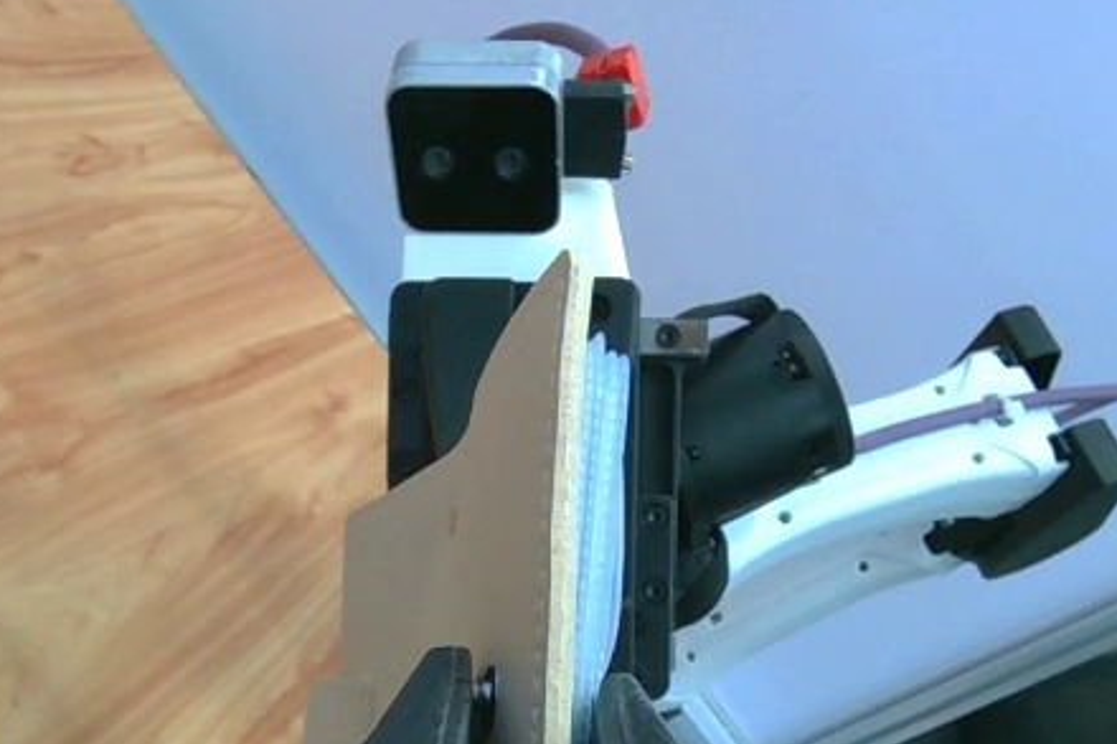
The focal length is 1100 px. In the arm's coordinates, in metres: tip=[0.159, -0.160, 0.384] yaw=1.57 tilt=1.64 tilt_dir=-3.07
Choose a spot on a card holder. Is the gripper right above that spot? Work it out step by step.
Card holder: at (531, 496)
Spot straight below the gripper: below the picture
Gap right in the picture ≈ -0.022 m
Gap up in the picture ≈ 0.002 m
Picture right, in the arm's axes = (cos(yaw), sin(yaw)) = (cos(1.57), sin(1.57)) = (0.001, 1.000)
Picture up, in the arm's axes = (-sin(yaw), cos(yaw)) = (-1.000, 0.001)
Move = gap right × picture right + gap up × picture up = -0.022 × (0.001, 1.000) + 0.002 × (-1.000, 0.001) = (-0.002, -0.022) m
Goal = tip + move = (0.159, -0.160) + (-0.002, -0.022) = (0.157, -0.182) m
Distance to move = √((-0.002)² + (-0.022)²) = 0.022 m
Lined up (within 0.02 m)? 0.022 ≥ 0.02, so no
